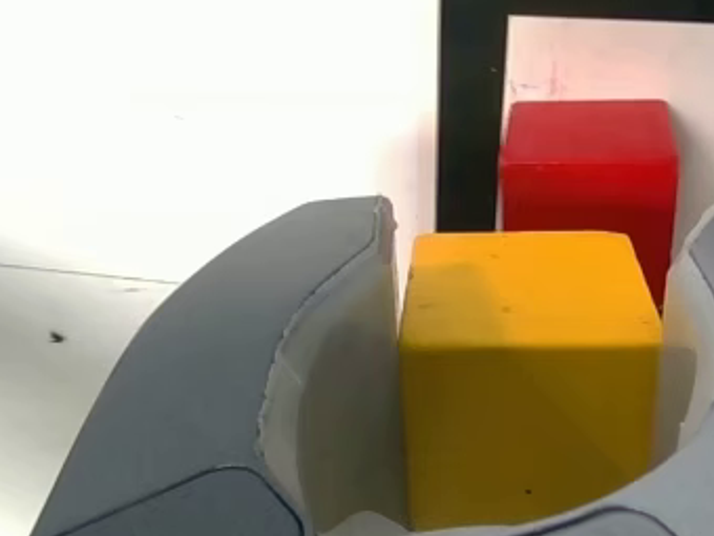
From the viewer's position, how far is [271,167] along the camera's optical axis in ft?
0.81

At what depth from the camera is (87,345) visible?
30.1 cm

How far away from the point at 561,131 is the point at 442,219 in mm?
53

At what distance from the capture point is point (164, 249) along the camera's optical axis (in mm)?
271

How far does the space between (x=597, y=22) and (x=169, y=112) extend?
124 mm

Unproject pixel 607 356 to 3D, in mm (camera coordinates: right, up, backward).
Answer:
(36, -13, -117)

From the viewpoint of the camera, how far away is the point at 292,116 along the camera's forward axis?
9.32 inches

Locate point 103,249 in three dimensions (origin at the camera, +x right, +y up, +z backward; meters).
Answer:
(-0.084, 0.006, -0.277)

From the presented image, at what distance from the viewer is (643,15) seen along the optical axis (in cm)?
20.2

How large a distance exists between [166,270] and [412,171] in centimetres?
9.2

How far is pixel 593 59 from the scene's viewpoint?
21.0 cm

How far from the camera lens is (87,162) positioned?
10.27 inches

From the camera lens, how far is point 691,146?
0.705 feet

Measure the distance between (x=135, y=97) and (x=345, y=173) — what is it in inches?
2.59

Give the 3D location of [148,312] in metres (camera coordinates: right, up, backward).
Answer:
(-0.072, -0.015, -0.287)

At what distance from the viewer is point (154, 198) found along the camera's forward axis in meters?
0.26
